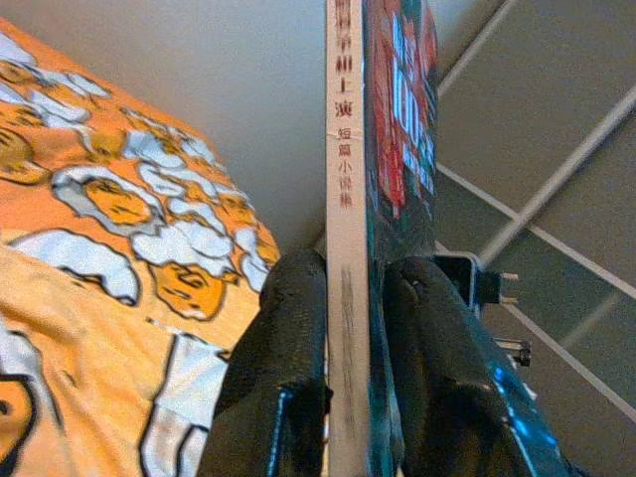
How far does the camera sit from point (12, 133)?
22.55 inches

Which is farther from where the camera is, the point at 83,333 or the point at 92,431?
the point at 83,333

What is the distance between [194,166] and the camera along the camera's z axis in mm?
1052

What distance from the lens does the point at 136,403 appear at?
0.364 metres

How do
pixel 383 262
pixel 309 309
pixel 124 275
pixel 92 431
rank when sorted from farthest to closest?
pixel 124 275 → pixel 92 431 → pixel 383 262 → pixel 309 309

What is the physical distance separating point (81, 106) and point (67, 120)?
0.442 ft

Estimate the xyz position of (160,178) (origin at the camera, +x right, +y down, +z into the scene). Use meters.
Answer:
(-0.345, -0.132, 0.854)

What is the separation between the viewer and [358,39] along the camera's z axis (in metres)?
0.088

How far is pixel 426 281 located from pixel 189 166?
1.035 meters

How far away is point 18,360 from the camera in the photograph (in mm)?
296

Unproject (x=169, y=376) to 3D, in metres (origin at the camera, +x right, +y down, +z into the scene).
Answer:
(-0.157, 0.139, 0.411)

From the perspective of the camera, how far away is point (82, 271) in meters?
0.468

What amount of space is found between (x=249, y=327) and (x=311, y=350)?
0.015 meters

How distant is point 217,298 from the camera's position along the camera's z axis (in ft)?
2.010

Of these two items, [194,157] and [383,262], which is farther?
[194,157]

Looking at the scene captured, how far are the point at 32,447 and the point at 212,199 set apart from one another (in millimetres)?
713

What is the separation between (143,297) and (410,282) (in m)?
0.492

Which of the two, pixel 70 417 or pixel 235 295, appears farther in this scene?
pixel 235 295

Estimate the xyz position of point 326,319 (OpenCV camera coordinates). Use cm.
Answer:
(0.1, 1.5, 7.9)

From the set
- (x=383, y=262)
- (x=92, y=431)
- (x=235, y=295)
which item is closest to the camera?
(x=383, y=262)

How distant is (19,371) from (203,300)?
0.307 meters

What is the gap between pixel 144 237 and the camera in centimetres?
62.4

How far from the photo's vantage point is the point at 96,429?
1.079 feet
